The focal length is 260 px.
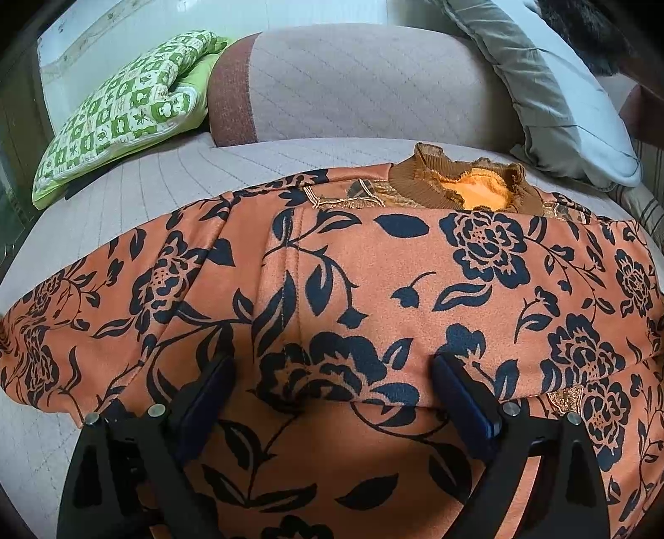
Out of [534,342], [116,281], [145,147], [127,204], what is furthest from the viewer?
[145,147]

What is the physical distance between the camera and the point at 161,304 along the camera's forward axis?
0.123 m

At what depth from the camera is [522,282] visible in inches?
4.55

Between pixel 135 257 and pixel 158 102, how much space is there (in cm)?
32.3

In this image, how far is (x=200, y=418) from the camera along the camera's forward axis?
0.229 ft

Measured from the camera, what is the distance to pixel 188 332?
11.4 cm

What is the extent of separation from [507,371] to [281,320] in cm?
10.7

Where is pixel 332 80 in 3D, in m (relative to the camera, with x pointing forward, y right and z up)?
(0.321, 0.002, 0.291)

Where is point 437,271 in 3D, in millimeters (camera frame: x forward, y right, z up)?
(119, 51, -1)

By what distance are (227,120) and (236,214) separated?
0.302 m

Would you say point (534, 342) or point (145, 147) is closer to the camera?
point (534, 342)

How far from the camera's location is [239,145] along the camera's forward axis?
35.8 centimetres

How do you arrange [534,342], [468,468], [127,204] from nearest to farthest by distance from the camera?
[468,468] < [534,342] < [127,204]

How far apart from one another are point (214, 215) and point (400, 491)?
20.2cm

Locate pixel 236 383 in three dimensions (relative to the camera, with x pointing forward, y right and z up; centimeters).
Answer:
(10.0, -4.2, -5.0)

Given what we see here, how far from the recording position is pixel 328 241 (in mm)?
131

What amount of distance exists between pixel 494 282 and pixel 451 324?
37 mm

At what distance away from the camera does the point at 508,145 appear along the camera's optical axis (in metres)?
0.332

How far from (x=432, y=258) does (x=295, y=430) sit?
0.101m

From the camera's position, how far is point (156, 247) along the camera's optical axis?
0.165 meters

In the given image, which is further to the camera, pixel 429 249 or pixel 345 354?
pixel 429 249

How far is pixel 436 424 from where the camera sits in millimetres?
87

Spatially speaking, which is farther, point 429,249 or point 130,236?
point 130,236
